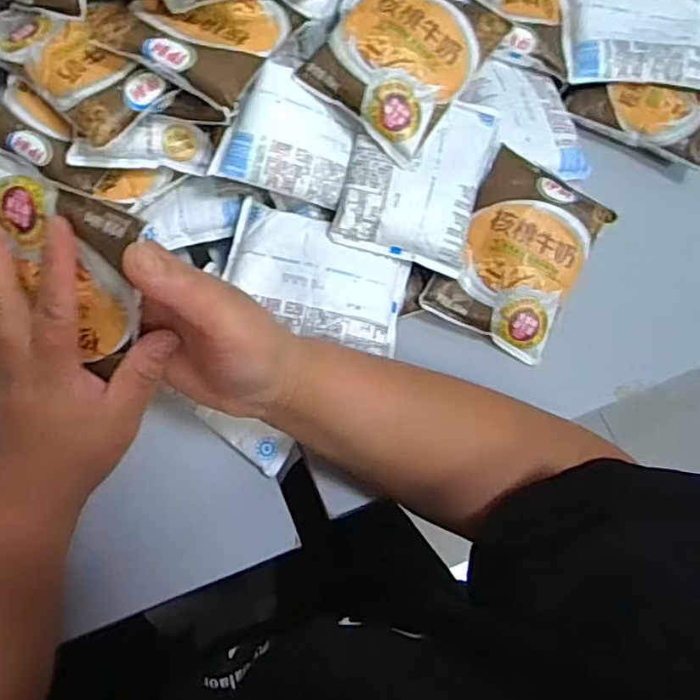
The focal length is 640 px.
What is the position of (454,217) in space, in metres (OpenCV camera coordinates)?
(0.071, -0.090, 0.455)

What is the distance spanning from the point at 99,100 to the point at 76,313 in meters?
0.154

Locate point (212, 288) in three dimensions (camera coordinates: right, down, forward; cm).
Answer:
(-6.6, -2.9, 30.6)

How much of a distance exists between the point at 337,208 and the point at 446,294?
0.099 meters

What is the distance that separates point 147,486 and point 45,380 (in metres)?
0.116

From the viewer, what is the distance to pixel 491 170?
477 mm

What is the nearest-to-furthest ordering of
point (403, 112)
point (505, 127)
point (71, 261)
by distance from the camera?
point (71, 261)
point (403, 112)
point (505, 127)

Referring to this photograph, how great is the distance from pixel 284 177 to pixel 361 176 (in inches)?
2.08

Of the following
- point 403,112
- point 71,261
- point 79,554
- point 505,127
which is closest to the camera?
point 71,261

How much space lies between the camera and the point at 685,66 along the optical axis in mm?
544

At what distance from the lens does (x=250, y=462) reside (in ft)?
1.411

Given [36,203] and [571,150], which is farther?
[571,150]

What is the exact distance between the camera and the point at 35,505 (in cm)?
33.8

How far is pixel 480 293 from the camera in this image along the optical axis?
0.470m

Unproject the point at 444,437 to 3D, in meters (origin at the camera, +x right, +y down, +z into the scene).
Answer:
(0.054, 0.051, 0.374)

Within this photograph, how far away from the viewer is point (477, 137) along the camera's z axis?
475 mm

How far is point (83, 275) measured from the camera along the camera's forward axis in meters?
0.332

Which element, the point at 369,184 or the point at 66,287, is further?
the point at 369,184

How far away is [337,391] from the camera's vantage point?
0.361 m

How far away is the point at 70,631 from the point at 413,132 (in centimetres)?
39.0

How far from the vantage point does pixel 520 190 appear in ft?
1.550

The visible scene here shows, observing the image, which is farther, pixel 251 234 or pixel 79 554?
pixel 251 234

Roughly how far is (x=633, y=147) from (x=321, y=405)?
0.358 meters
